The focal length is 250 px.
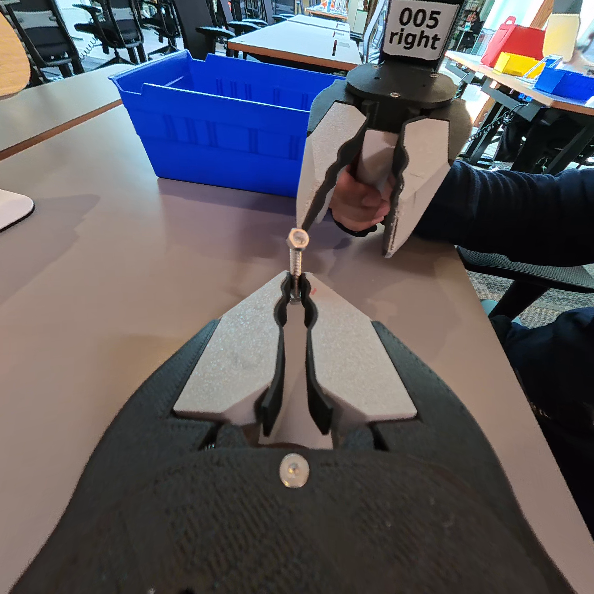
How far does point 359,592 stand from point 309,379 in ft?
0.141

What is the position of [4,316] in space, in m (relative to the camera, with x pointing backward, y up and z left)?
(-0.185, -0.015, 0.217)

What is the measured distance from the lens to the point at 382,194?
21.1cm

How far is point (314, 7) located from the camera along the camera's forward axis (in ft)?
14.237

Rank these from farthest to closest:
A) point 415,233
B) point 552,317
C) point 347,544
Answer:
point 552,317, point 415,233, point 347,544

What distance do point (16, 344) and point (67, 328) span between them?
0.095 feet

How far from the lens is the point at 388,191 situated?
206 millimetres

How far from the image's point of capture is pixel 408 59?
0.576ft

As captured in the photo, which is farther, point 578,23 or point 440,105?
point 578,23

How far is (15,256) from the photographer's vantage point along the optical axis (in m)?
0.221

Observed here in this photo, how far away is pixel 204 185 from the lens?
33.6 centimetres

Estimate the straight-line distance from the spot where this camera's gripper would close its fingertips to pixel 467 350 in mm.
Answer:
172

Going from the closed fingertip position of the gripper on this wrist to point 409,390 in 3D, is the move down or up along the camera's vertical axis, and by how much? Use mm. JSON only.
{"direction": "down", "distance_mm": 41}

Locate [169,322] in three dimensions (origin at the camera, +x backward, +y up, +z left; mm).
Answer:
(-198, -21, 102)

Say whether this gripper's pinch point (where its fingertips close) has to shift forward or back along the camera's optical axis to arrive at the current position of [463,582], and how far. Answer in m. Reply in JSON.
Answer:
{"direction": "back", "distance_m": 0.115}

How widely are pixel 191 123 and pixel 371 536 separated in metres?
0.349

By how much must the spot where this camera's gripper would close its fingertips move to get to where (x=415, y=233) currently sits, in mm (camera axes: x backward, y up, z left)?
(-171, 68, -155)

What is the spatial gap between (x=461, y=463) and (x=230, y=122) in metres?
0.326

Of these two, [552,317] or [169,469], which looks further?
[552,317]

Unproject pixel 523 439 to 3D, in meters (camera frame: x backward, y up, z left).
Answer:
(-0.173, -0.099, -0.157)

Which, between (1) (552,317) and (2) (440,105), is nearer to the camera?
(2) (440,105)

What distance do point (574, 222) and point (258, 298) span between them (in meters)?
0.381

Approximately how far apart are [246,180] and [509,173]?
32.0 centimetres

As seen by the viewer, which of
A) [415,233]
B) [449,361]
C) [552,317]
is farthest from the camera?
[552,317]

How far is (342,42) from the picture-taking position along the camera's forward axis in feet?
6.726

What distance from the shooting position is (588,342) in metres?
0.271

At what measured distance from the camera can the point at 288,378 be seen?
0.181 meters
